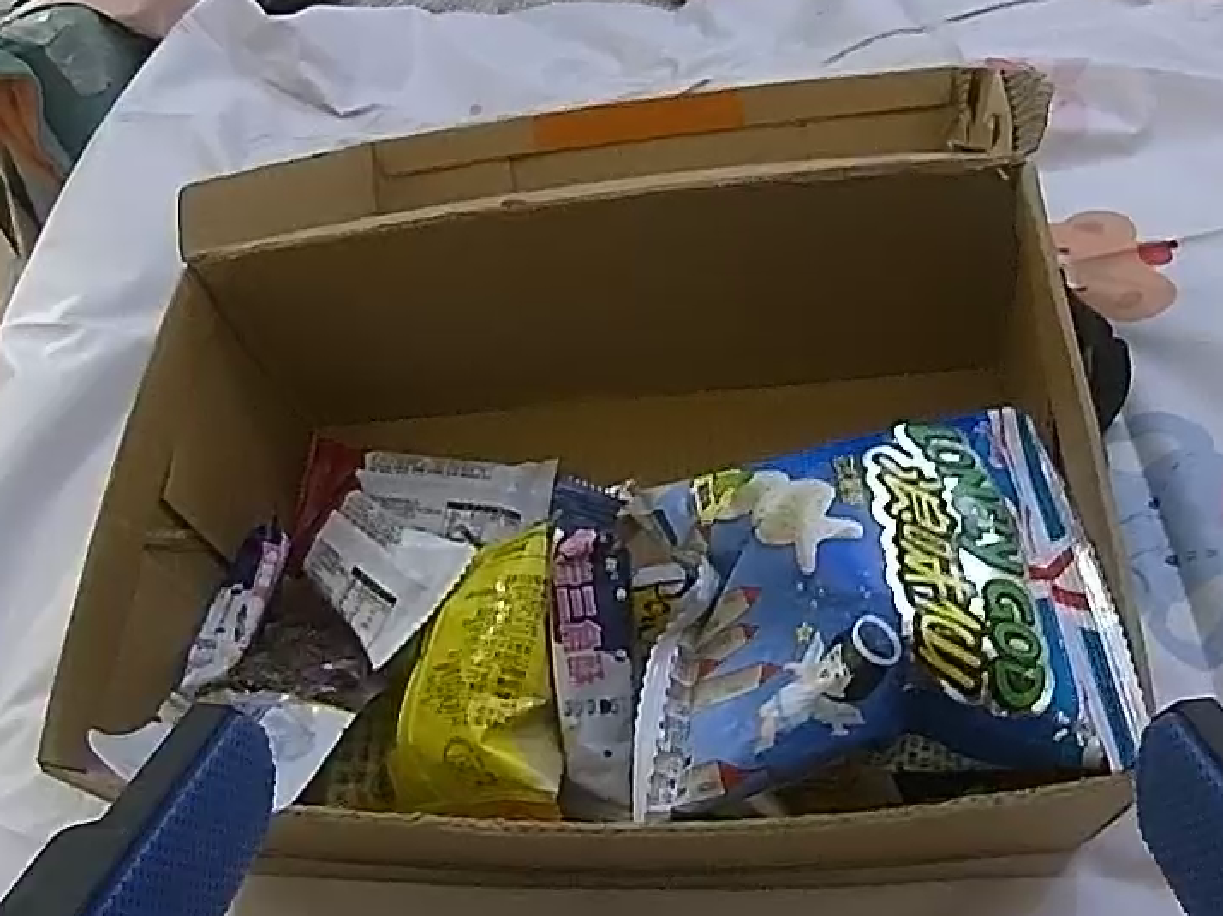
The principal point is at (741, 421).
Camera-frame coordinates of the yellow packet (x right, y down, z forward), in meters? -0.055, 0.080, 0.242
